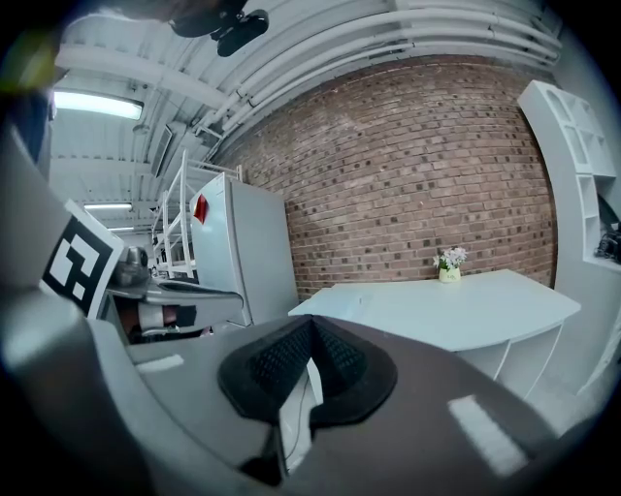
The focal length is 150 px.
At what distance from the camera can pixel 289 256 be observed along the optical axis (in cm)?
112.5

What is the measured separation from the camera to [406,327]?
0.417 meters

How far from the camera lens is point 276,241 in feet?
3.275

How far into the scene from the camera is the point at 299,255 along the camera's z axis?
1.188m

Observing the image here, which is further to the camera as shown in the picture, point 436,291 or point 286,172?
point 286,172

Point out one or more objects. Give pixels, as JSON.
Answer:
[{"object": "table", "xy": [467, 311]}]

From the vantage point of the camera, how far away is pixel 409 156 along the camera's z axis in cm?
73.9

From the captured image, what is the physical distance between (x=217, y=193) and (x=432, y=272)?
1317 mm

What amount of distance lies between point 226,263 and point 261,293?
0.890 ft

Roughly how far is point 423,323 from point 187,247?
1422 mm

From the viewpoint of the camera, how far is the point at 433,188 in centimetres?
70.1

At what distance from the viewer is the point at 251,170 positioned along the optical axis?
1383 millimetres

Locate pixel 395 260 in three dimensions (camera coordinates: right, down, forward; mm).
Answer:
(522, 101, 853)

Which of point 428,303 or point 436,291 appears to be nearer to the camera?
point 428,303

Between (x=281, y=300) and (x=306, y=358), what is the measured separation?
95.3cm

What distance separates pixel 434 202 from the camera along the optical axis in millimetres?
710

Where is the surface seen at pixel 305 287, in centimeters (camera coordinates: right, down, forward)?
(-6.4, 36.0, 119.2)

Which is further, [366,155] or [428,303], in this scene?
[366,155]
